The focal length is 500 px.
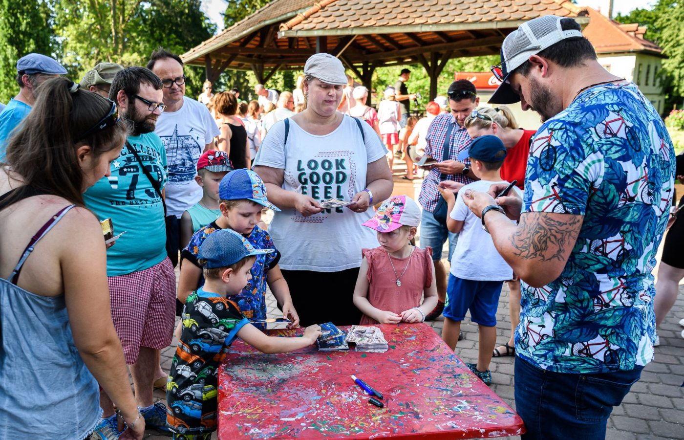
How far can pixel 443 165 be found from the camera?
4145mm

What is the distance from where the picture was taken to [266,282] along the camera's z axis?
2922mm

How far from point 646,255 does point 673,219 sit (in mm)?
3007

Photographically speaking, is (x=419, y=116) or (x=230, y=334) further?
(x=419, y=116)

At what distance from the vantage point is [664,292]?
408 cm

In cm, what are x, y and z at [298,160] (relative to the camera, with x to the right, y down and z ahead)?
(-26, -35, 299)

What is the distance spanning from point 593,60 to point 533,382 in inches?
42.2

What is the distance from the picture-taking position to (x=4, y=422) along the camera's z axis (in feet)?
4.80

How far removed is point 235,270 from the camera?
2.22 m

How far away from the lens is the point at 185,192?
12.1ft

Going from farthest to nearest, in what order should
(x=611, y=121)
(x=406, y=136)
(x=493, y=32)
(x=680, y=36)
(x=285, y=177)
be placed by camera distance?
1. (x=680, y=36)
2. (x=406, y=136)
3. (x=493, y=32)
4. (x=285, y=177)
5. (x=611, y=121)

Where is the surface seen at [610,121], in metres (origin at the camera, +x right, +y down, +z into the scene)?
(0.79, -0.29, 1.47)

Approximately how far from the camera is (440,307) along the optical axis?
484 cm

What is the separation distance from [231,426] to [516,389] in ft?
3.27

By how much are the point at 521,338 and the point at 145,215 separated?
201cm

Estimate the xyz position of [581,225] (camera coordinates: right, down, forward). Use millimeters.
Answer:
(714, 15, 1500)

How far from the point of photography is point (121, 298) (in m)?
2.68

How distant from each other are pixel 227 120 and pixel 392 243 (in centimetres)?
413

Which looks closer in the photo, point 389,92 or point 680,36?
point 389,92

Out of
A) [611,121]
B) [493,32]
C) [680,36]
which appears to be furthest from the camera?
[680,36]

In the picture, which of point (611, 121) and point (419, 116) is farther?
point (419, 116)

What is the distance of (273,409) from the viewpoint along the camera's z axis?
168cm

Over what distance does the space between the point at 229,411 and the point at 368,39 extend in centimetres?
1238
